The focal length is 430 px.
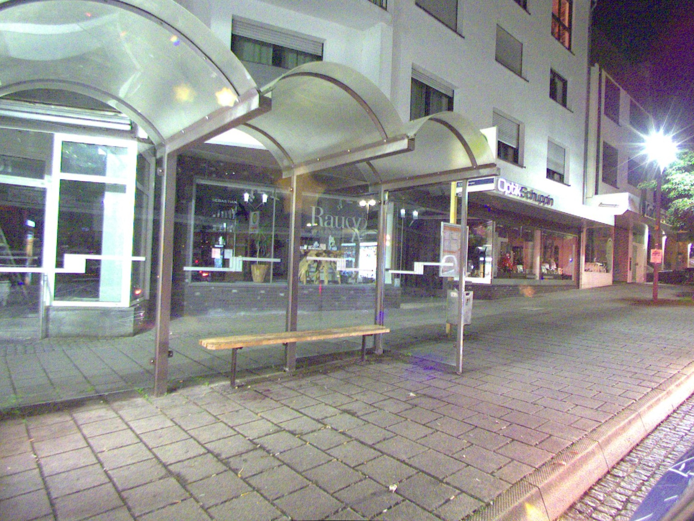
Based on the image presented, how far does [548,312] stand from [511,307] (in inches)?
40.6

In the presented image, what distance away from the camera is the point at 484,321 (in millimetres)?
8995

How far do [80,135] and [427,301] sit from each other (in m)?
8.48

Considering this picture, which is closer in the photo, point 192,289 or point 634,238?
point 192,289

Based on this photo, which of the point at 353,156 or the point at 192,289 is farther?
the point at 192,289

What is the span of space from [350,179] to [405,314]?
130 inches

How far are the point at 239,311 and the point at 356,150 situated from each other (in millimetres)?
5748

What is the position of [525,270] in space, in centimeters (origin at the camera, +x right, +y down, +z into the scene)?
(652, 34, 1589)

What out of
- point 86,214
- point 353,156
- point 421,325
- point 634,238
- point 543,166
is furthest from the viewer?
point 634,238

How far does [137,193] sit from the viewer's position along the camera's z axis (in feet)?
25.9

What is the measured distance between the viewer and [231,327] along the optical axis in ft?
24.9

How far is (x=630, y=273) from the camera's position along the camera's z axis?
925 inches

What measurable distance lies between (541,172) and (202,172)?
12.5 metres

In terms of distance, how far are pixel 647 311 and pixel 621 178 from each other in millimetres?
12356

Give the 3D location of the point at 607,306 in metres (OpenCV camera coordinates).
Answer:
(7.16, 1.22, 12.08)

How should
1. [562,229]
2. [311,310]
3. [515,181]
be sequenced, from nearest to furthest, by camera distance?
[311,310] < [515,181] < [562,229]

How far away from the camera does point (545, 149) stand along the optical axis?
1611cm

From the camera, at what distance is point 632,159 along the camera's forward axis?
2215cm

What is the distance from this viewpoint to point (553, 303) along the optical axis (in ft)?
41.7

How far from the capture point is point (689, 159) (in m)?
15.5

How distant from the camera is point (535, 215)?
15750 mm

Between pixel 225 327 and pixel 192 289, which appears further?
pixel 192 289

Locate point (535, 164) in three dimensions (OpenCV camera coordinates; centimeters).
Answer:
(671, -329, 1554)
